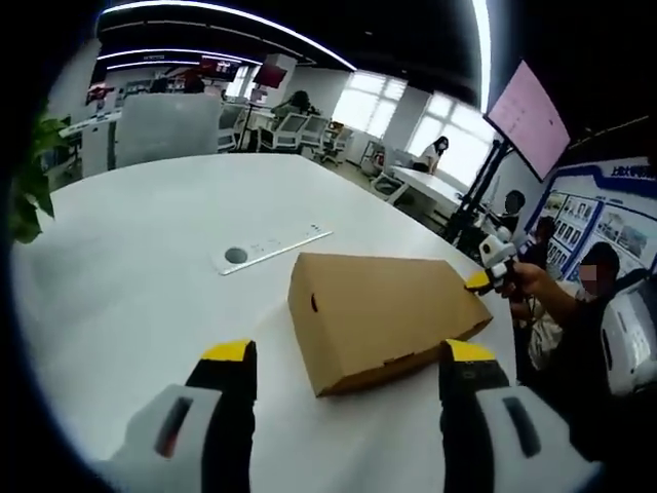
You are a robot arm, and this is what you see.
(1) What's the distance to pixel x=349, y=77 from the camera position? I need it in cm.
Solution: 436.7 cm
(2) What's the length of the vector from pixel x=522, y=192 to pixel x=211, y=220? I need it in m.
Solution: 5.075 m
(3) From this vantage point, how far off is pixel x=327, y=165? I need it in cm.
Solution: 421.9 cm
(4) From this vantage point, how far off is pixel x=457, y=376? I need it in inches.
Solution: 2.7 in
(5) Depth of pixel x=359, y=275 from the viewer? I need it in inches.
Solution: 10.3 in
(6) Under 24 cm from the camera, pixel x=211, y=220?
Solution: nope
